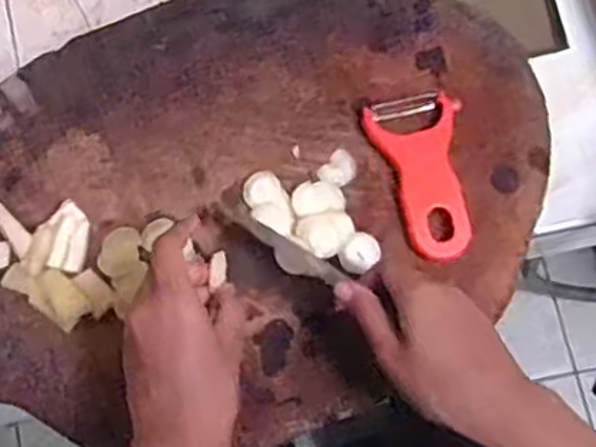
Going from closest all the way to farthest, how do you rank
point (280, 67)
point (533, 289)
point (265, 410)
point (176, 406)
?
point (176, 406), point (265, 410), point (280, 67), point (533, 289)

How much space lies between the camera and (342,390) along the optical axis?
1.723 feet

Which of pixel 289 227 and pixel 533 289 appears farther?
pixel 533 289

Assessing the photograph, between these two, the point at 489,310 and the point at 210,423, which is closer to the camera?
the point at 210,423

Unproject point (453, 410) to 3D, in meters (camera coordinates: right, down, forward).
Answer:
(0.080, 0.096, 0.429)

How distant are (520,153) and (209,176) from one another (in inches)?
8.36

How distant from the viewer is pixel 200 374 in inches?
16.38

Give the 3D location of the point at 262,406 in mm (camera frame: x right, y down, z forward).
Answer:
(-23, 115, 514)

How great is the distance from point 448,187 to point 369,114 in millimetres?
71

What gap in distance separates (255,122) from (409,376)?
214 millimetres

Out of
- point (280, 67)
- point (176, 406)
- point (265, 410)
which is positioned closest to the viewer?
point (176, 406)

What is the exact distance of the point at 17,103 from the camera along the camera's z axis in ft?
1.828

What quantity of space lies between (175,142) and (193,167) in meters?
0.023

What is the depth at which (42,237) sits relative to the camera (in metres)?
0.518

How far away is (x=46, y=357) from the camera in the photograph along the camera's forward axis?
1.675 ft

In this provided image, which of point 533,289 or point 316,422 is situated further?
point 533,289

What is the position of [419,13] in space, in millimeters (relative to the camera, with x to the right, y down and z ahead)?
(85, -148, 584)

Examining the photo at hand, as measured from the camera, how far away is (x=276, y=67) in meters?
0.573

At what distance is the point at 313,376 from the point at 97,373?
0.454ft

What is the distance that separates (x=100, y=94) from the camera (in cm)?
56.6

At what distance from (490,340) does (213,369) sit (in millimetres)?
150

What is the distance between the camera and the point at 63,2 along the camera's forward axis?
896 millimetres

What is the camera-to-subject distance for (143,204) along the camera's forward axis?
54.2 centimetres
